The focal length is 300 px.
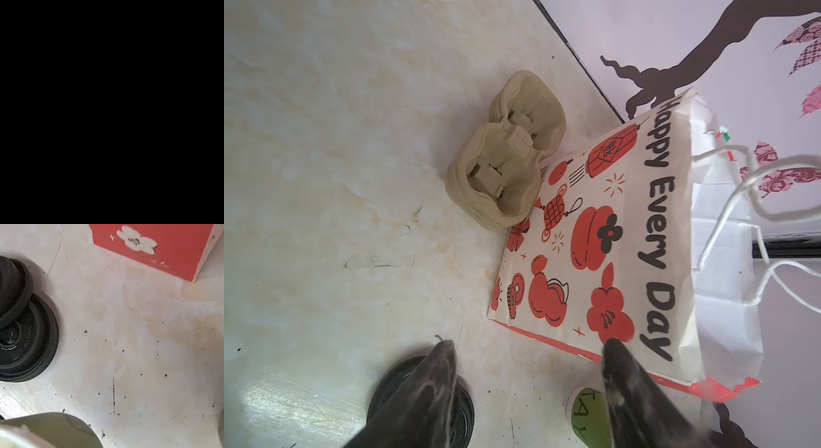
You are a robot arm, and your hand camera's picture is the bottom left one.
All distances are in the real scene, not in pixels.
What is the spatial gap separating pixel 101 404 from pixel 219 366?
0.119 metres

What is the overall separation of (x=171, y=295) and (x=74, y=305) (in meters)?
0.098

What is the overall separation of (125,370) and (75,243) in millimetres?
136

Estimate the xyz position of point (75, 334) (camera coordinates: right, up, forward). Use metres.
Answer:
(-0.038, 0.001, 0.311)

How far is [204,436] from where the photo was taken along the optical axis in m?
0.280

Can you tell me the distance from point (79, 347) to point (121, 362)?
0.149ft

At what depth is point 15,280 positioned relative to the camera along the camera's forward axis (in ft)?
0.941

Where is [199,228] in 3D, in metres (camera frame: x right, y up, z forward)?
(0.058, 0.067, 0.213)

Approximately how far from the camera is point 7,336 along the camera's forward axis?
0.290m

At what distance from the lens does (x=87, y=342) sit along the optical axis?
1.011 ft

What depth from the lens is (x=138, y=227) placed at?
0.235 m

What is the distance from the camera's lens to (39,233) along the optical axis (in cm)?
33.4

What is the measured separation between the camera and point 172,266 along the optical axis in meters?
0.281

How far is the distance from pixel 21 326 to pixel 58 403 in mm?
80

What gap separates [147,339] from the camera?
11.86 inches

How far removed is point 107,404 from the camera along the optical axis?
0.970 ft

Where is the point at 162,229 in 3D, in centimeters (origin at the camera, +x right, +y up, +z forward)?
(3.6, 7.1, 22.6)
